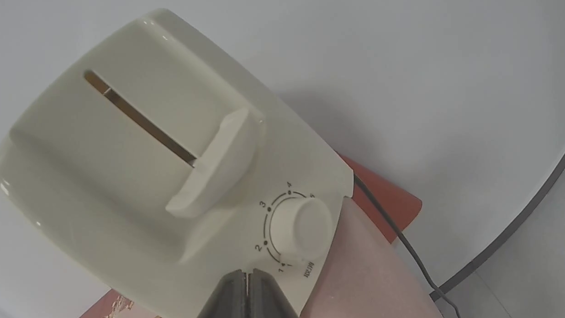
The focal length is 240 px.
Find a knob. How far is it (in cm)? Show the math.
Location: (300, 221)
Edge pixels: (300, 259), (302, 197)
Apparent size = sqrt((302 - 300)^2 + (259 - 197)^2) = 62 px
Physical size ≈ 2.7 cm
Distance = focal length * physical size / apparent size = 240 * 2.7 / 62 = 10.5 cm
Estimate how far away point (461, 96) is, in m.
0.274
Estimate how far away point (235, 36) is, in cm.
24.3
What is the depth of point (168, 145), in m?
0.094
